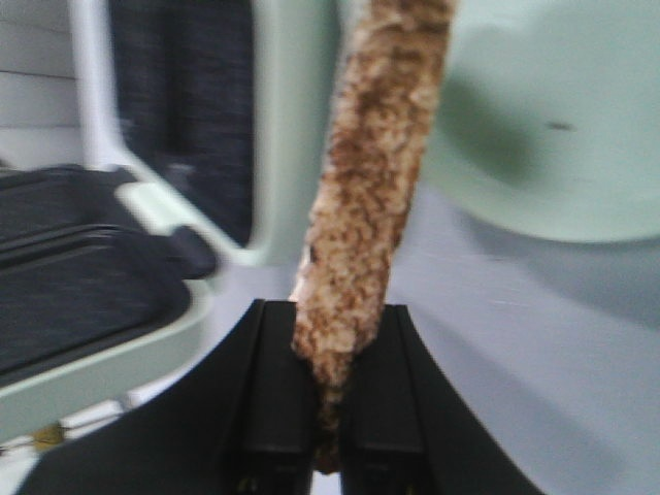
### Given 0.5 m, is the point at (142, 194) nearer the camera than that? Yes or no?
yes

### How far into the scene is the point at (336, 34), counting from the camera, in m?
0.247 m

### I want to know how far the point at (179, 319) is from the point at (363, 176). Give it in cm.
18.5 cm

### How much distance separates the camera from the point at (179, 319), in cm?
24.5 cm

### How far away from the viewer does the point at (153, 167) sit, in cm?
36.2 cm

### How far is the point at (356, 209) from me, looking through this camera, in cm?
8.8 cm

